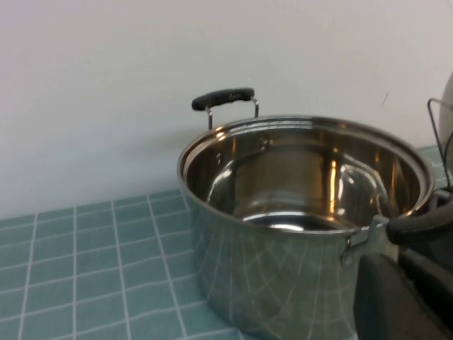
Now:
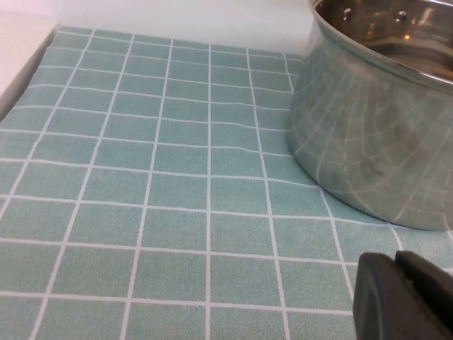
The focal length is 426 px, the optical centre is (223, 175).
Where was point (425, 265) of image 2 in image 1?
on the gripper
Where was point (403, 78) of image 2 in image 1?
[264, 233]
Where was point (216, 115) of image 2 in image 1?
[128, 280]
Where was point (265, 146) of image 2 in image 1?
[180, 298]
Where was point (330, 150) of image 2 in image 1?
[233, 295]
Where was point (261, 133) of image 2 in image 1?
[174, 285]
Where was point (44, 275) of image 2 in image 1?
out of view
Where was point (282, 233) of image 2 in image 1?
out of view
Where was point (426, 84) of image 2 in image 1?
[282, 235]
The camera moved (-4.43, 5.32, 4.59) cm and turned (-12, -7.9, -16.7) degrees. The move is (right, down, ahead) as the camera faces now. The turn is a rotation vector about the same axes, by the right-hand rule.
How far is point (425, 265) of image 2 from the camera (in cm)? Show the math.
Match in image 1: it moves with the camera, so can't triangulate
Estimated depth ~ 10.1 cm
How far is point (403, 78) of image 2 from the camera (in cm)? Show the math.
Match in image 1: (264, 233)
Lens distortion: small
With the camera's turn undone = (264, 233) rotated by (12, 7.9, 16.7) degrees = (317, 163)
Parallax in x = 317 - 403 = -86 px
Pixels from centre = 317 - 223 = 94 px
Depth = (focal length * move right - pixels from centre * move ahead) / parallax = (426 * (-4.43) - 94 * 4.59) / (-86) = (-1887.18 - 431.46) / (-86) = -2318.64 / (-86) = 27.0 cm
